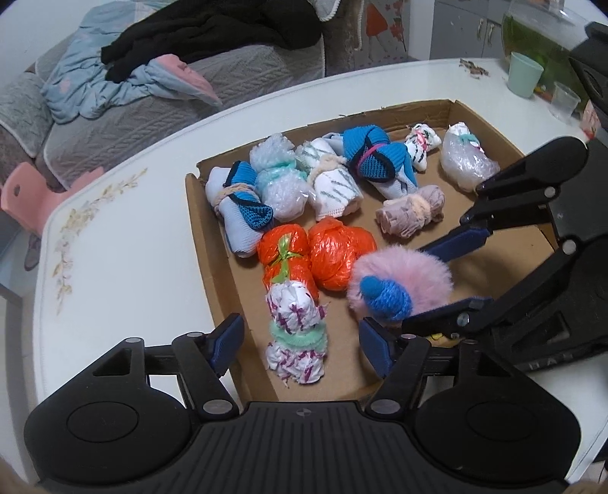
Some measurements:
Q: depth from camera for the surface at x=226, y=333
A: 117mm.
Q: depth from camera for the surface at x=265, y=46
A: 792mm.
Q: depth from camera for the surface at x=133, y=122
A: 763mm.
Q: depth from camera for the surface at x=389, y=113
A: 276mm.
